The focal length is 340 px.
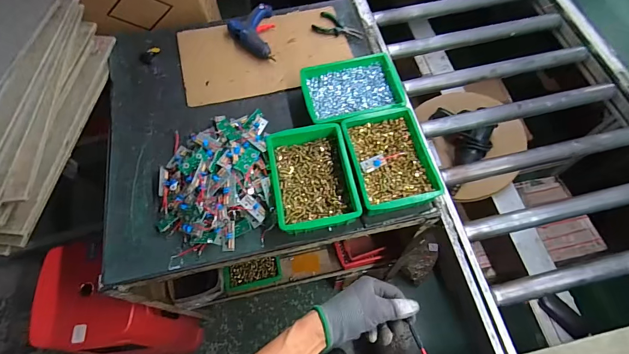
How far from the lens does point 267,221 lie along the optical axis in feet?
2.58

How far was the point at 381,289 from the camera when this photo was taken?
48.6cm

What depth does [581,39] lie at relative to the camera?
3.385 feet

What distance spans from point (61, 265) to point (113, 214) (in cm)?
37.7

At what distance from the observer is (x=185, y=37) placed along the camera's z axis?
3.331ft

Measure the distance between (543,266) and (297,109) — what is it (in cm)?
81.6

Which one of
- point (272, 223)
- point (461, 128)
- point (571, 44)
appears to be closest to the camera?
point (272, 223)

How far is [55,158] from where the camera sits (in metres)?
0.81

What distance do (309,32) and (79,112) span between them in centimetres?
65.5

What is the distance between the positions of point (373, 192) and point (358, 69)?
35.2cm

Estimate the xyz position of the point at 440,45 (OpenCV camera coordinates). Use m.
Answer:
(0.402, -0.418, 1.085)

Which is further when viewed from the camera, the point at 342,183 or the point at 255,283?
the point at 255,283

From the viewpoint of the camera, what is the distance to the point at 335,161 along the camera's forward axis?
2.729ft

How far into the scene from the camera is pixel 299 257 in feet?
3.81

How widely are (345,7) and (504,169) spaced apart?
0.67m

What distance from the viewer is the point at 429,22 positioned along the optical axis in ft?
4.16

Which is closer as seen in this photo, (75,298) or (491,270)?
(75,298)

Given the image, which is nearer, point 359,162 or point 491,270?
point 359,162

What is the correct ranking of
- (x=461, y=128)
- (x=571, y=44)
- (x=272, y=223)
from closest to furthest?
(x=272, y=223)
(x=461, y=128)
(x=571, y=44)

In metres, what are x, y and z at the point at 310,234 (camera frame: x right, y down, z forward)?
(-0.009, 0.131, 0.783)

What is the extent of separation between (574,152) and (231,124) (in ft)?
2.87

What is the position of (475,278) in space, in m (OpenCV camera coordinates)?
(0.348, 0.221, 0.739)

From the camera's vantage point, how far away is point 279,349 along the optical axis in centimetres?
41.6
